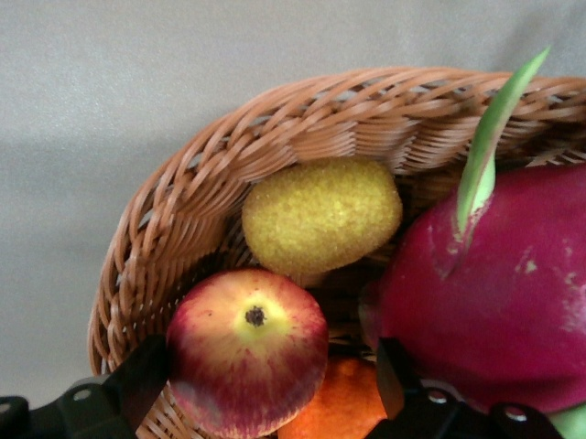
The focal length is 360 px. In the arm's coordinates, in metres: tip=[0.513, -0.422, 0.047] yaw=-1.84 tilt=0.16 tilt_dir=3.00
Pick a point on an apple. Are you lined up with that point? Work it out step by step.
Apple: pixel (248, 348)
Where the gripper would land: (273, 357)
Offset right in the image ≈ -0.007 m
Offset up in the image ≈ 0.022 m
Image right, in the arm's axes = (cos(yaw), sin(yaw)) = (cos(-1.84), sin(-1.84)) = (-0.266, -0.964)
Image up, in the arm's axes = (-sin(yaw), cos(yaw)) = (0.964, -0.266)
Move = offset right × image right + offset up × image up = -0.007 × (-0.266, -0.964) + 0.022 × (0.964, -0.266) = (0.023, 0.001) m
Target = tip + move = (0.513, -0.422) + (0.023, 0.001) = (0.536, -0.421) m
Distance to move = √(0.023² + 0.001²) = 0.023 m
Lined up (within 0.02 m)? 0.023 ≥ 0.02, so no
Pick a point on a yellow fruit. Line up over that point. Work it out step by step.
Yellow fruit: pixel (320, 215)
Where the gripper would land: (273, 357)
Offset right in the image ≈ 0.021 m
Offset up in the image ≈ 0.071 m
Image right, in the arm's axes = (cos(yaw), sin(yaw)) = (cos(-1.84), sin(-1.84)) = (-0.266, -0.964)
Image up, in the arm's axes = (-sin(yaw), cos(yaw)) = (0.964, -0.266)
Move = offset right × image right + offset up × image up = 0.021 × (-0.266, -0.964) + 0.071 × (0.964, -0.266) = (0.063, -0.039) m
Target = tip + move = (0.513, -0.422) + (0.063, -0.039) = (0.576, -0.461) m
Distance to move = √(0.063² + (-0.039)²) = 0.074 m
Lined up already (within 0.02 m)? 0.074 ≥ 0.02, so no
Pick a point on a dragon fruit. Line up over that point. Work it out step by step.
Dragon fruit: pixel (500, 293)
Where the gripper would land: (273, 357)
Offset right in the image ≈ 0.071 m
Offset up in the image ≈ 0.054 m
Image right, in the arm's axes = (cos(yaw), sin(yaw)) = (cos(-1.84), sin(-1.84)) = (-0.266, -0.964)
Image up, in the arm's axes = (-sin(yaw), cos(yaw)) = (0.964, -0.266)
Move = offset right × image right + offset up × image up = 0.071 × (-0.266, -0.964) + 0.054 × (0.964, -0.266) = (0.033, -0.083) m
Target = tip + move = (0.513, -0.422) + (0.033, -0.083) = (0.546, -0.505) m
Distance to move = √(0.033² + (-0.083)²) = 0.089 m
Lined up already (within 0.02 m)? 0.089 ≥ 0.02, so no
